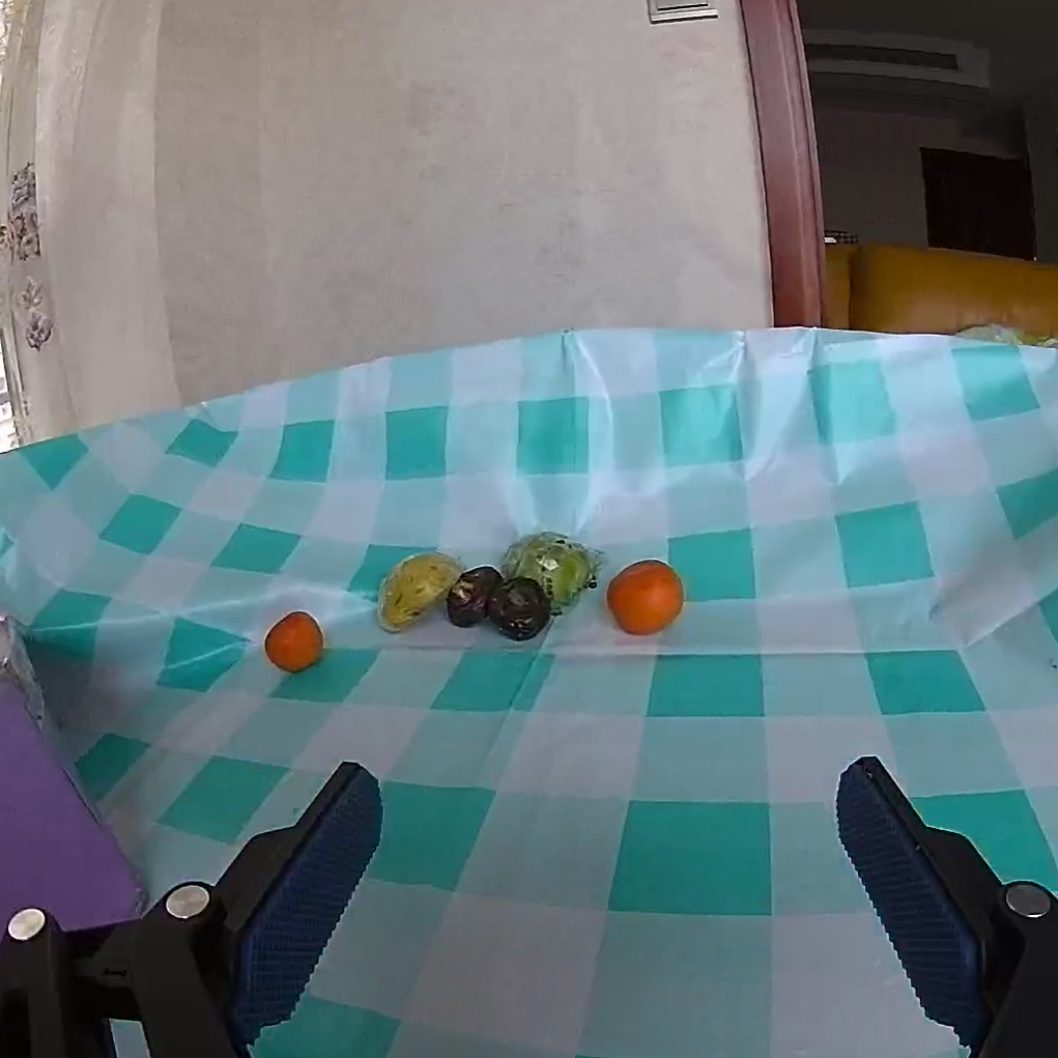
Q: Which way in the image would the small orange at (x=646, y=593) need to slide to cover the dark fruit at (x=466, y=598), right or left?
A: left
Q: Would pushing the dark fruit at (x=466, y=598) to the right, as seen from the camera, move it toward the small orange at (x=646, y=593)?
A: yes
